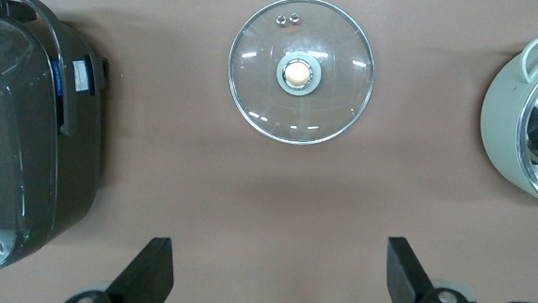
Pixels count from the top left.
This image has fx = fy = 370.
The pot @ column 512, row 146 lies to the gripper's right.
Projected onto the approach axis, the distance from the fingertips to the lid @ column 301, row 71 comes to 41 centimetres.
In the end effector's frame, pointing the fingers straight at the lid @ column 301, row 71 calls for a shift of 1 centimetre right and 8 centimetres up.
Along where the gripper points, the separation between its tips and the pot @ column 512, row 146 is 33 centimetres.
